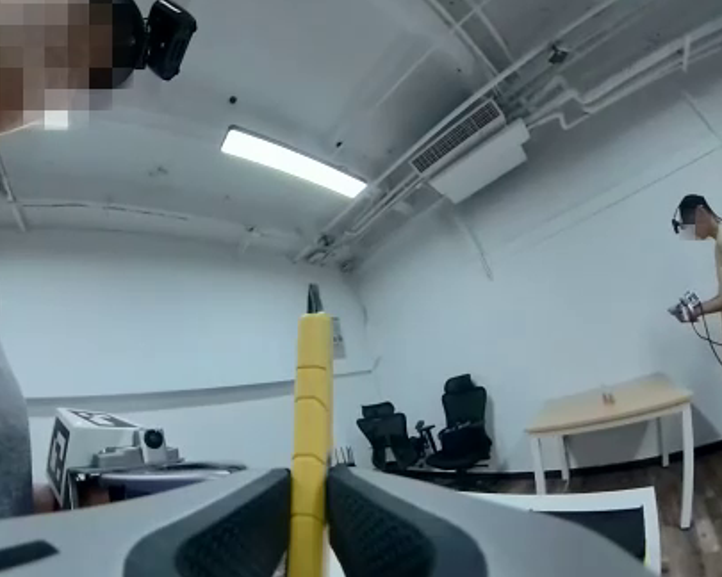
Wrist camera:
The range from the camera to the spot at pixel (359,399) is 11 feet.
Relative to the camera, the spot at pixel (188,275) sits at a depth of 8 feet.
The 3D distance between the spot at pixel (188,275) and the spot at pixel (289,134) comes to 5 feet.
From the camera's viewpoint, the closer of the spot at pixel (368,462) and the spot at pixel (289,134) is the spot at pixel (289,134).
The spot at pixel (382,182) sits 10 feet from the camera.
